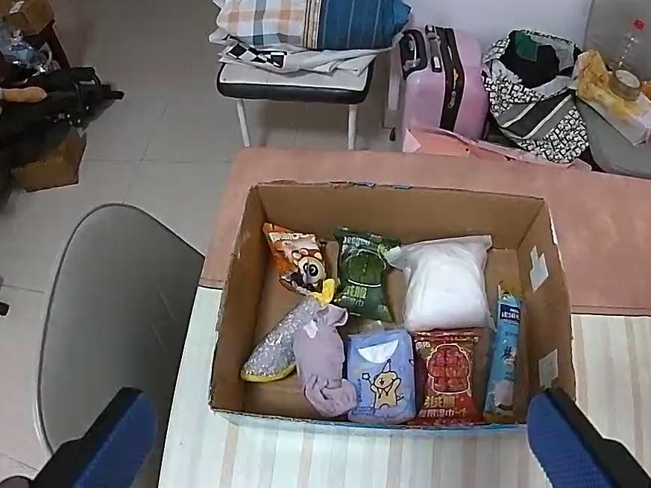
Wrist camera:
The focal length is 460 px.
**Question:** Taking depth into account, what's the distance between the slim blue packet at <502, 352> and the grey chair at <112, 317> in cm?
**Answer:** 45.0

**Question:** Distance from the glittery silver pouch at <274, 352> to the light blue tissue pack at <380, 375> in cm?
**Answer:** 11.4

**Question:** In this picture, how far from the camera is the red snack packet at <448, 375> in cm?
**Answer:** 45.7

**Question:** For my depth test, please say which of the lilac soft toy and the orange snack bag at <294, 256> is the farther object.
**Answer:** orange snack bag

